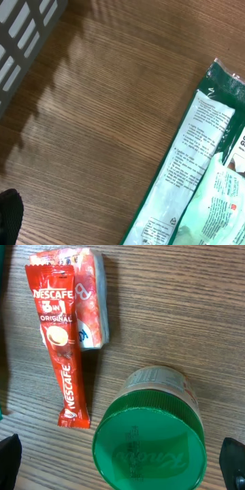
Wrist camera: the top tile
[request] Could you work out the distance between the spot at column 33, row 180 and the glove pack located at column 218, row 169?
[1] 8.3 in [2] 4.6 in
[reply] 1
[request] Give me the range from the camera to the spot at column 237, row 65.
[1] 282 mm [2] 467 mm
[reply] 1
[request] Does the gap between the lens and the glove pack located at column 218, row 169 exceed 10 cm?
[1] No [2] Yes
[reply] 2
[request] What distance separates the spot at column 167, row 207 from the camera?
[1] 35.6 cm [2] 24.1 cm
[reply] 2
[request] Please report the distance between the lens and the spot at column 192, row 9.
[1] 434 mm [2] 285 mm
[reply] 2
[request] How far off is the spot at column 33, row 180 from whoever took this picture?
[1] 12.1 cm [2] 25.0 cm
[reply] 2
